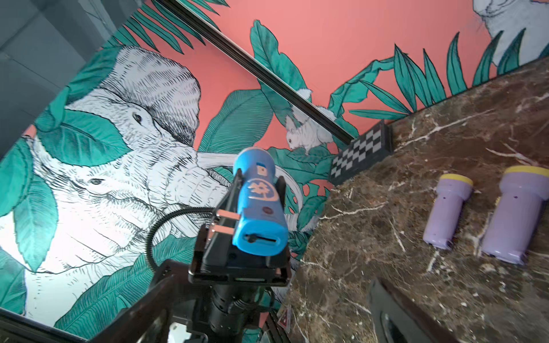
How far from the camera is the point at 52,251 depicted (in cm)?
56.0

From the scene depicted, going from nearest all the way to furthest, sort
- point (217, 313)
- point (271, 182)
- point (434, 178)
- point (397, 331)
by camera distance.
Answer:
point (397, 331), point (271, 182), point (217, 313), point (434, 178)

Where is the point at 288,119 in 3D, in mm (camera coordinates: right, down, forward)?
(69, -224, 808)

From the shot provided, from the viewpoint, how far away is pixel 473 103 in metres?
0.419

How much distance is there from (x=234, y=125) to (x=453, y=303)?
0.711 m

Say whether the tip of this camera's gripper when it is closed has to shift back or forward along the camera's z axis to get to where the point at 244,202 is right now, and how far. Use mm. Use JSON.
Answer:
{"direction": "forward", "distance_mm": 47}

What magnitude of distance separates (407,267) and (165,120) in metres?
0.782

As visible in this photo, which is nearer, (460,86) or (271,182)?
(271,182)

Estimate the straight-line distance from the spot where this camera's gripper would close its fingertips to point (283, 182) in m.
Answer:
0.096

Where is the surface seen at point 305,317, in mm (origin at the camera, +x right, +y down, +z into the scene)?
(95, 368, 539)

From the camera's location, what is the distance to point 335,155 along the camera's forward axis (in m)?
0.854

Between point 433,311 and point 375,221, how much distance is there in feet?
0.689

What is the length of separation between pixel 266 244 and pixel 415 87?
0.638 metres

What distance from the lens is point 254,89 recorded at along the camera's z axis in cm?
77.9

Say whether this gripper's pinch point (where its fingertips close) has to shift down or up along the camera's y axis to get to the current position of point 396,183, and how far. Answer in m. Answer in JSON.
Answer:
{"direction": "up", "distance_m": 0.033}

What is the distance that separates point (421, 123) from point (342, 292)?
1.535 ft

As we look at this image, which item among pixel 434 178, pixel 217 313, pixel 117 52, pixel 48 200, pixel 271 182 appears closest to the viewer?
pixel 271 182

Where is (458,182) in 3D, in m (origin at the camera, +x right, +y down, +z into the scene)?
(0.321, 0.010, 0.330)

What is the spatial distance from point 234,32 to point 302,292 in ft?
2.839

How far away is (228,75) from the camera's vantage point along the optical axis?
2.475 ft

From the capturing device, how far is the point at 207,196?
2.262ft

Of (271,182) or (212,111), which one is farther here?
(212,111)

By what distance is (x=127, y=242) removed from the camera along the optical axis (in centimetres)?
61.3

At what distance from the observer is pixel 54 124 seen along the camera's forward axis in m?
0.580

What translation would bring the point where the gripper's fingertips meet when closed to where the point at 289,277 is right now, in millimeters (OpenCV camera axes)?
(17, 47, 104)

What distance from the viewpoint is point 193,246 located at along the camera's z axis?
663 millimetres

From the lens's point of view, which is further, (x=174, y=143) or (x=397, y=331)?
(x=174, y=143)
